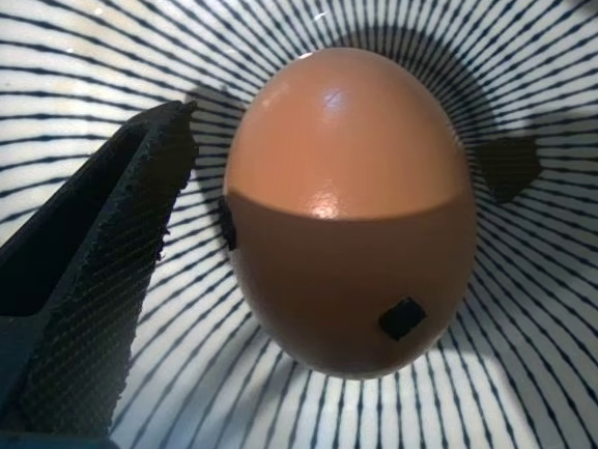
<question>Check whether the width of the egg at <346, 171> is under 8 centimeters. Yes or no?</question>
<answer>Yes.</answer>
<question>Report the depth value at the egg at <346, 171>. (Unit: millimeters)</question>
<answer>100 millimeters.</answer>
